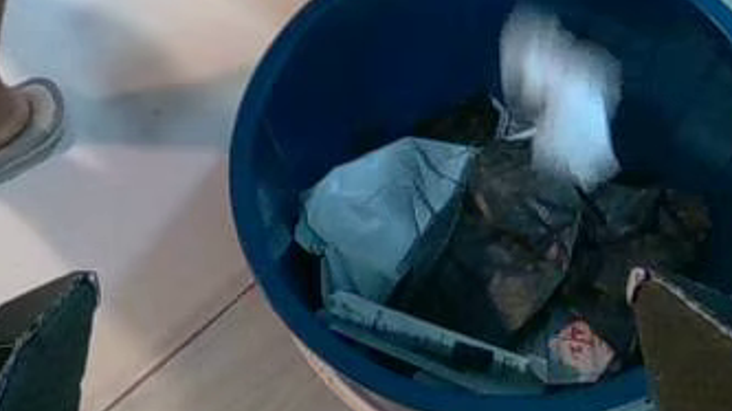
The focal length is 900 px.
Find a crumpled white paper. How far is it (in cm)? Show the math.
Position in the image: (563, 91)
Opposite edges: (560, 18), (560, 176)
Size in the image = 176 - 18 = 158 px
Real size ~ 10.1 cm
Distance = focal length * real size / size in the image = 900 * 10.1 / 158 = 57.5 cm
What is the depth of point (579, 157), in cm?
56.6
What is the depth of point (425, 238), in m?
0.566
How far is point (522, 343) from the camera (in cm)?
54.2
